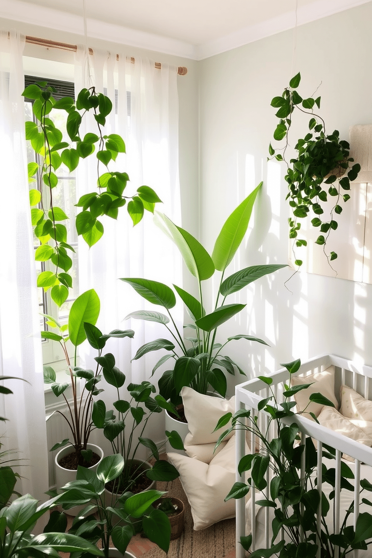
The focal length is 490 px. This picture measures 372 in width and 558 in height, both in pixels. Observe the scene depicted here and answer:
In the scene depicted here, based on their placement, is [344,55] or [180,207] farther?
[180,207]

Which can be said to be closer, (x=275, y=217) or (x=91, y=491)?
(x=91, y=491)

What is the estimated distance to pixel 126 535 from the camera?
1.59m

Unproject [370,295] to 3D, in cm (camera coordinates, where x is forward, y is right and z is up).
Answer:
(226, 86, -8)

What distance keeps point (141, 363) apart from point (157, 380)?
22 centimetres

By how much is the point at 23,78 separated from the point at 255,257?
1.55m

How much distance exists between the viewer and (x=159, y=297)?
2574mm

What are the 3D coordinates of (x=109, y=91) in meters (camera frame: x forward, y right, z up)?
(2.60, -0.41, 1.00)

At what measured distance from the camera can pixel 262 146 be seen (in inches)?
108

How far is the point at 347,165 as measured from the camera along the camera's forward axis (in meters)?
2.17

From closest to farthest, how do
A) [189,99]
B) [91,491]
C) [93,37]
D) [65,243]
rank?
[91,491], [65,243], [93,37], [189,99]

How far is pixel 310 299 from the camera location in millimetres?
2553

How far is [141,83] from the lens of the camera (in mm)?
2752

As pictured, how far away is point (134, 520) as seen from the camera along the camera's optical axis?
2395 mm

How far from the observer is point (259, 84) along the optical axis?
107 inches

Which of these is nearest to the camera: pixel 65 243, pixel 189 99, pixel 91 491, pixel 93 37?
pixel 91 491

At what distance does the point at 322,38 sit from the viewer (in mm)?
2338

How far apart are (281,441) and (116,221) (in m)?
1.53

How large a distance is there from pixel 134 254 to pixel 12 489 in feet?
5.18

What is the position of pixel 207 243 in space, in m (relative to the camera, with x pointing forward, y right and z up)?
(3.23, 0.14, 0.24)

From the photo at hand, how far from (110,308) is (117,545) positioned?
1.37 meters

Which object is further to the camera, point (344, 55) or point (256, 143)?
point (256, 143)

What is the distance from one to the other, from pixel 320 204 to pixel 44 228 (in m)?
1.32
